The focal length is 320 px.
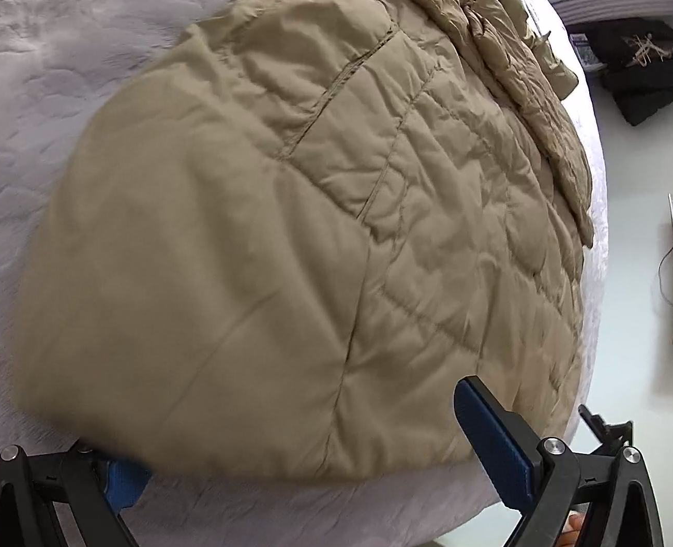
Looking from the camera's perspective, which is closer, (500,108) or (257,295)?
(257,295)

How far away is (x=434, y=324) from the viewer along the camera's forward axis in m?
0.144

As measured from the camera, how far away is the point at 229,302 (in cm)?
8.9

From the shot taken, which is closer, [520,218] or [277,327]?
[277,327]

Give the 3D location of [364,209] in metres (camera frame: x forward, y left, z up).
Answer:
(0.126, -0.011, 0.025)

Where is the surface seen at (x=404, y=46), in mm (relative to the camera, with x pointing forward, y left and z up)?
(166, -46, 146)

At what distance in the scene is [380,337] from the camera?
124mm

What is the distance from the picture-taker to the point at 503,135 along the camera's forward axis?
20.7 centimetres

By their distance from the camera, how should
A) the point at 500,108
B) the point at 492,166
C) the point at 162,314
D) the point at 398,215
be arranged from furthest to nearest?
the point at 500,108 → the point at 492,166 → the point at 398,215 → the point at 162,314

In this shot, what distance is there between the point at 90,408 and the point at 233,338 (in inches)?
1.86

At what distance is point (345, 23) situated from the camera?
0.434 ft

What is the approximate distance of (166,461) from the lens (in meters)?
0.071

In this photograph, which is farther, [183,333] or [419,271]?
[419,271]

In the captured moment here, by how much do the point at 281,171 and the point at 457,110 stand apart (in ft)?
0.490

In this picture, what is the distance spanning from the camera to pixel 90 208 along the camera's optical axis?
6.7 cm

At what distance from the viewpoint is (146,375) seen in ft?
0.236

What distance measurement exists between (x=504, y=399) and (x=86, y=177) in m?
0.252

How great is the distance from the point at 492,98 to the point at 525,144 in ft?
0.183

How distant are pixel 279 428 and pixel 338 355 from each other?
0.033m

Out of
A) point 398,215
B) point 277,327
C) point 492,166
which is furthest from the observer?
point 492,166

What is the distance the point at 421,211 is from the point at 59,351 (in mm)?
151

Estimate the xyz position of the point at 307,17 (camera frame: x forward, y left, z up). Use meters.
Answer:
(0.118, 0.012, 0.123)

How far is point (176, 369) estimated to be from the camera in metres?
0.077
